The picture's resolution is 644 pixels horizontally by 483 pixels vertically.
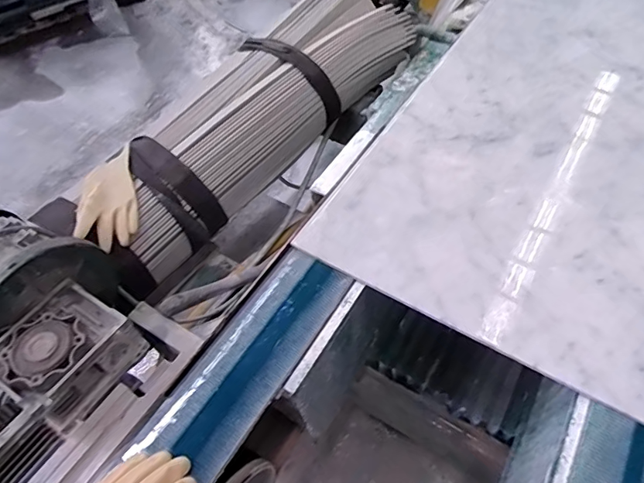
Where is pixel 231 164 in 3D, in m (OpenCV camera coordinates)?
(-0.177, -0.151, 0.912)

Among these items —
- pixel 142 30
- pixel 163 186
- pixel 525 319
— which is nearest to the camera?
pixel 525 319

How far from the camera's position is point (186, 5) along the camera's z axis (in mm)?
1967

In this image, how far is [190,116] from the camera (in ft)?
3.041

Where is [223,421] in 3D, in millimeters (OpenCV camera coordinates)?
(-120, 222, 574)

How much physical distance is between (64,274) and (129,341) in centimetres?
12.6

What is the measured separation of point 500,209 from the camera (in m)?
0.727

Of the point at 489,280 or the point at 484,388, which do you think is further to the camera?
the point at 484,388

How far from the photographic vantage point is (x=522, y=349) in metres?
0.595

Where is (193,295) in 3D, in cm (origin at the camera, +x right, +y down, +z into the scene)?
(-19.6, 8.3, 71.8)

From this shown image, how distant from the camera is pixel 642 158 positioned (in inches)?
29.20

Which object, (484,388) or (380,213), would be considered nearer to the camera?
(380,213)

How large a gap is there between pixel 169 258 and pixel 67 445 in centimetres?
36.3

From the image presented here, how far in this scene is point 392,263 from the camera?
684mm

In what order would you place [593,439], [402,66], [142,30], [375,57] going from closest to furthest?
[593,439] → [375,57] → [402,66] → [142,30]

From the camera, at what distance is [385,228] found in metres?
0.717

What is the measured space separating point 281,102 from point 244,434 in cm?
64.3

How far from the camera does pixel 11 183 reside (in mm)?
1555

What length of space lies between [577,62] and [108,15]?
179.0 cm

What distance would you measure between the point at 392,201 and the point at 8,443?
625 mm

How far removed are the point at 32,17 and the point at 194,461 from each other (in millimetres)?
1789

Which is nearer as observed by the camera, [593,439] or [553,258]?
[593,439]

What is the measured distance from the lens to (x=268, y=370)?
1.996ft
